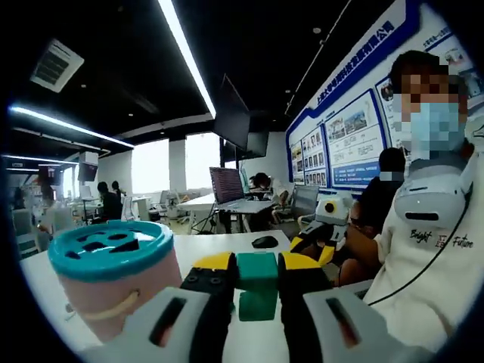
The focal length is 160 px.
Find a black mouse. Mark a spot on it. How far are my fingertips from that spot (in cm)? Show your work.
Where the fingertips would meet: at (249, 244), depth ≈ 12.4 cm
Black mouse: at (265, 242), depth ≈ 57.1 cm
Ahead = object depth - fingertip depth = 57.1 - 12.4 = 44.7 cm
Right of the fingertips ≈ 4.8 cm
Down from the fingertips ≈ 17.3 cm
Straight-line distance = sqrt(ahead^2 + right^2 + down^2) = sqrt(44.7^2 + 4.8^2 + 17.3^2) = 48.2 cm
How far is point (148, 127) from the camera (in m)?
3.670
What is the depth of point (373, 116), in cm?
116.5
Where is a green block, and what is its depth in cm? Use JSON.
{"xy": [258, 266], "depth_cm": 9.7}
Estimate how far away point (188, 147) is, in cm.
467.5
